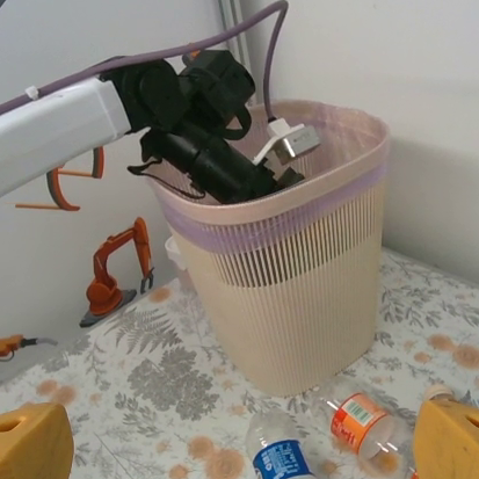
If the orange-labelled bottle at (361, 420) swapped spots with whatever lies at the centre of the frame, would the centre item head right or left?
right
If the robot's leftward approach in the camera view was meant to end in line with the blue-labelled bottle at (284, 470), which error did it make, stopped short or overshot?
overshot
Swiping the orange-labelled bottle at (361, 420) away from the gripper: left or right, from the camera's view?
right
